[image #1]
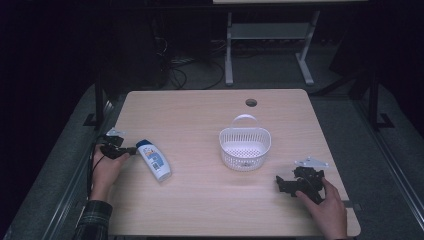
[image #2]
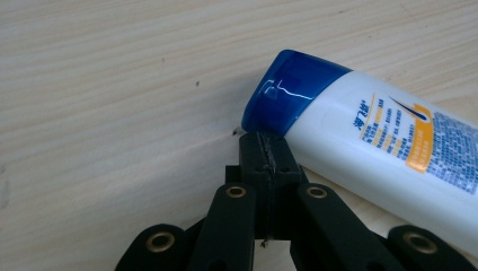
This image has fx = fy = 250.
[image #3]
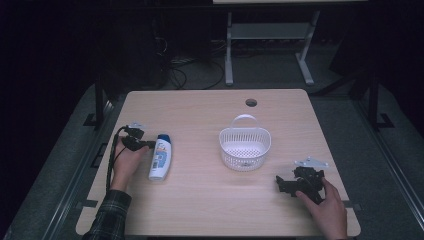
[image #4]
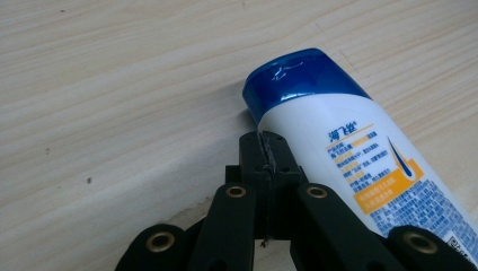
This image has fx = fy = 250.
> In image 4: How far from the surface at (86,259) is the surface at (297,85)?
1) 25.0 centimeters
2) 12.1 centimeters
2
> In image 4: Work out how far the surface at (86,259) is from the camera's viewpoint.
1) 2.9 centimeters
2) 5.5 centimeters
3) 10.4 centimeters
3
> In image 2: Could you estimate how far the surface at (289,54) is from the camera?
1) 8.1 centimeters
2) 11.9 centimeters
2
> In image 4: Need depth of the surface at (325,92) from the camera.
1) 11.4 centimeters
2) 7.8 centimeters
1
